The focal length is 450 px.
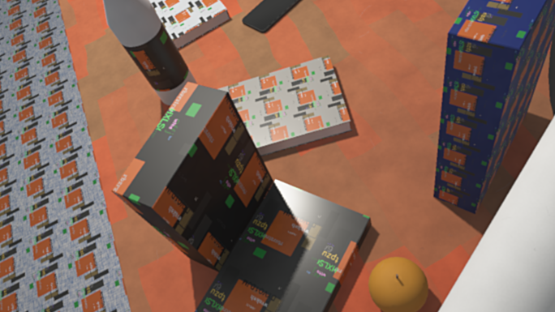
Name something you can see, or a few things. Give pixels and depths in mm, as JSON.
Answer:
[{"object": "box", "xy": [198, 176], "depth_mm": 523}, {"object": "book", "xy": [291, 106], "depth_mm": 742}, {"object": "phone", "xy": [275, 6], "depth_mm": 919}]

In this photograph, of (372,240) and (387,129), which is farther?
(387,129)

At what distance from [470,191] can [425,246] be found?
9.2 centimetres

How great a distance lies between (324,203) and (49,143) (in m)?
1.655

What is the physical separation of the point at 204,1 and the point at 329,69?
14.04 inches

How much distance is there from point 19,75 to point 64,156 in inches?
26.79

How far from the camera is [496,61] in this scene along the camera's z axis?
1.241 ft

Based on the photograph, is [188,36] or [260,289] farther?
[188,36]

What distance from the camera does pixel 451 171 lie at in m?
0.547

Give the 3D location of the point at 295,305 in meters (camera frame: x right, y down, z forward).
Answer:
(0.023, 0.189, 0.564)

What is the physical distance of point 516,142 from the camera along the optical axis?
639mm

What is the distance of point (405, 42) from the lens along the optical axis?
0.791 meters

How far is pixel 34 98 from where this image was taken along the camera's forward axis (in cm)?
211.4

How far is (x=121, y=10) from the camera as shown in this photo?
683 mm

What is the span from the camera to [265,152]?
73.1 centimetres

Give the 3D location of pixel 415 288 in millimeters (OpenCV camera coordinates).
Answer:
(156, 151, 508)

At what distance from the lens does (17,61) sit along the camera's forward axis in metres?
2.315
